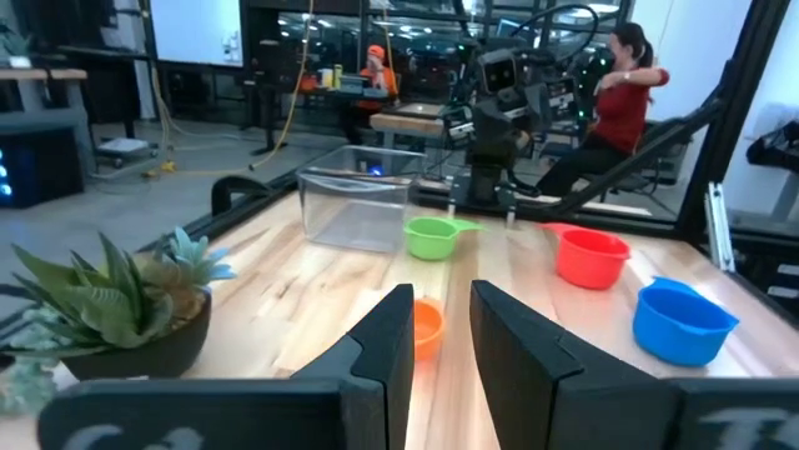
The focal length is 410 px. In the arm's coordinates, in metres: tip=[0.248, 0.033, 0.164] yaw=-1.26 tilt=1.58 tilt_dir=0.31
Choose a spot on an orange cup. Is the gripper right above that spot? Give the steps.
Orange cup: pixel (426, 328)
Going straight down, the gripper lands: below the image
Error right in the image ≈ 0.026 m
Error up in the image ≈ 0.237 m
Image right, in the arm's axes = (cos(yaw), sin(yaw)) = (cos(-1.26), sin(-1.26)) = (0.306, -0.952)
Image up, in the arm's axes = (-sin(yaw), cos(yaw)) = (0.952, 0.306)
Move = error right * image right + error up * image up = 0.026 * (0.306, -0.952) + 0.237 * (0.952, 0.306) = (0.234, 0.048) m
Target = tip + move = (0.248, 0.033) + (0.234, 0.048) = (0.482, 0.081) m
Distance to move = sqrt(0.234^2 + 0.048^2) = 0.239 m
Lined up (within 0.02 m)? 0.239 >= 0.02, so no
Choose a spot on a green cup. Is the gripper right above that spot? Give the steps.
Green cup: pixel (432, 238)
Going straight down, the gripper lands: below the image
Error right in the image ≈ 0.039 m
Error up in the image ≈ 0.405 m
Image right, in the arm's axes = (cos(yaw), sin(yaw)) = (cos(-1.26), sin(-1.26)) = (0.306, -0.952)
Image up, in the arm's axes = (-sin(yaw), cos(yaw)) = (0.952, 0.306)
Move = error right * image right + error up * image up = 0.039 * (0.306, -0.952) + 0.405 * (0.952, 0.306) = (0.397, 0.087) m
Target = tip + move = (0.248, 0.033) + (0.397, 0.087) = (0.645, 0.120) m
Distance to move = sqrt(0.397^2 + 0.087^2) = 0.406 m
Lined up (within 0.02 m)? 0.406 >= 0.02, so no
